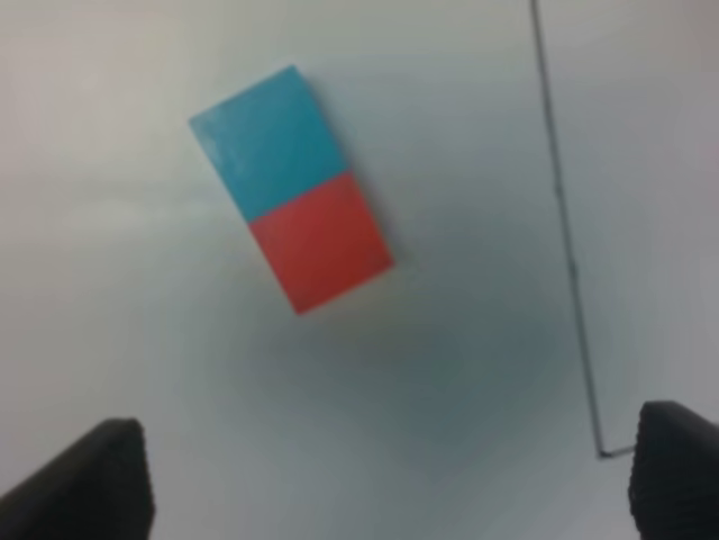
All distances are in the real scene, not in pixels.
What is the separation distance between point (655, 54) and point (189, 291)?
0.22m

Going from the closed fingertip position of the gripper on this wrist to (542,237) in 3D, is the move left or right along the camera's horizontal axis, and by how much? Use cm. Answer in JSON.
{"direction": "right", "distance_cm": 7.8}

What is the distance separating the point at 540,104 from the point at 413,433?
0.513ft

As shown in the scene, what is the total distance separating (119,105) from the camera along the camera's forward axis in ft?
0.87

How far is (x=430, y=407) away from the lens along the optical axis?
314 mm

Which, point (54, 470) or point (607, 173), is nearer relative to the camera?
point (54, 470)

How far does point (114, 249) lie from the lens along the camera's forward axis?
0.902 ft

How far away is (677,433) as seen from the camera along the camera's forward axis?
0.338 feet

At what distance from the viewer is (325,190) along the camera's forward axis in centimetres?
26.6

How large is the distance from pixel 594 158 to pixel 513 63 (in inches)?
2.22

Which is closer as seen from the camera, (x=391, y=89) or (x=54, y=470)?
(x=54, y=470)

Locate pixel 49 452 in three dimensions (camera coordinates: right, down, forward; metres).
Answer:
(-0.128, 0.075, 0.284)

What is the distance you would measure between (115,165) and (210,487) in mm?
142

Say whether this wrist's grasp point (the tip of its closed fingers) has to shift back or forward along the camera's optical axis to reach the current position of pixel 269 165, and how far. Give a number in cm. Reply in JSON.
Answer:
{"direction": "forward", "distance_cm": 14.1}

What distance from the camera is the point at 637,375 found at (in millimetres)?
332

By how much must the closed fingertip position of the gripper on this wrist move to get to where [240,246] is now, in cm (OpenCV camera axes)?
(-5.3, -4.0, 16.4)

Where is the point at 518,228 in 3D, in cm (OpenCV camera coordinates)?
(6.9, -1.9, 30.4)

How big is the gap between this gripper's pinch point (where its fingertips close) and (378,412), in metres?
0.19

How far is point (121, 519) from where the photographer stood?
0.351 ft

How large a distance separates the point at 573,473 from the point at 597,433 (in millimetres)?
22

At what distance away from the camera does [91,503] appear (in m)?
0.10

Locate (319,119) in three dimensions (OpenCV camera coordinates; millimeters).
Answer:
(-16, -58, 264)

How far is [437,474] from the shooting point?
0.32m

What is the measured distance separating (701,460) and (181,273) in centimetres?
22.3
